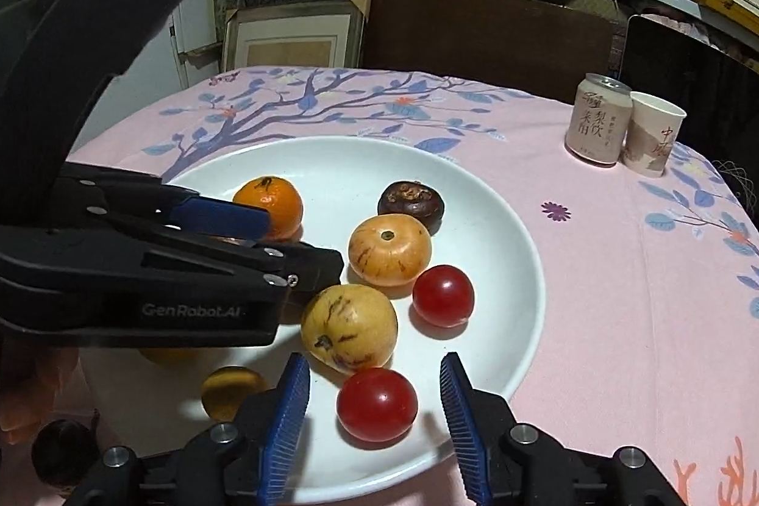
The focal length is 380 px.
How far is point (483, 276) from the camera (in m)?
0.21
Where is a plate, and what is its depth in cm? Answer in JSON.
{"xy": [152, 404], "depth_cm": 14.5}
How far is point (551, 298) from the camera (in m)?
0.21
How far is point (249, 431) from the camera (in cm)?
8.0
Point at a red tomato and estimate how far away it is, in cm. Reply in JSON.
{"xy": [375, 401], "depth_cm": 13.2}
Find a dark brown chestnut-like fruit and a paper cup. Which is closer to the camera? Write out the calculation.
Dark brown chestnut-like fruit: pixel (405, 197), depth ~ 23.2 cm
Paper cup: pixel (656, 121), depth ~ 29.1 cm
Compare the depths: 23.2 < 29.1
Answer: dark brown chestnut-like fruit
